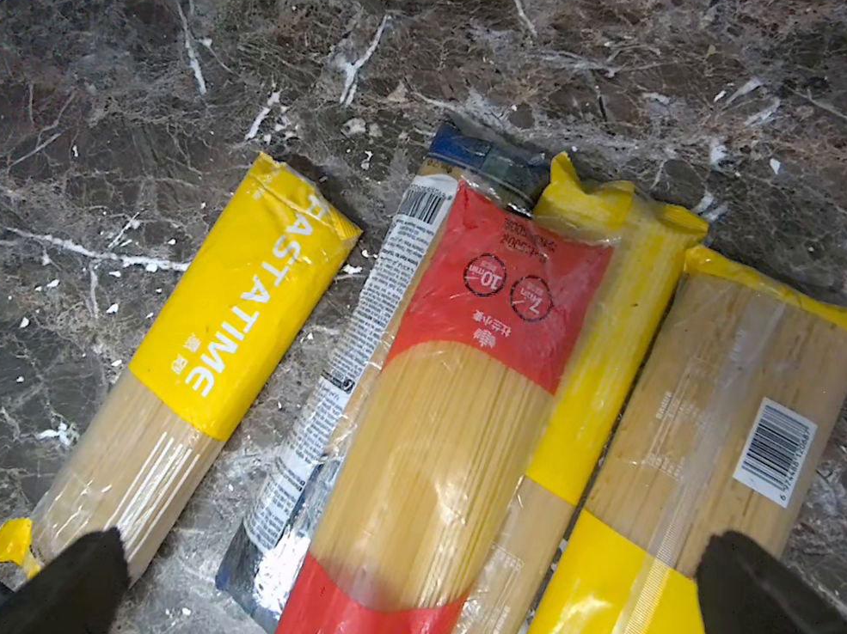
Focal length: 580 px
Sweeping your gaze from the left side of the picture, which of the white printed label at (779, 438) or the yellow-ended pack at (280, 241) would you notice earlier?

The yellow-ended pack.

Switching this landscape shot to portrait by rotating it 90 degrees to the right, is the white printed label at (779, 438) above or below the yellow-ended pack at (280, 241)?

Below.

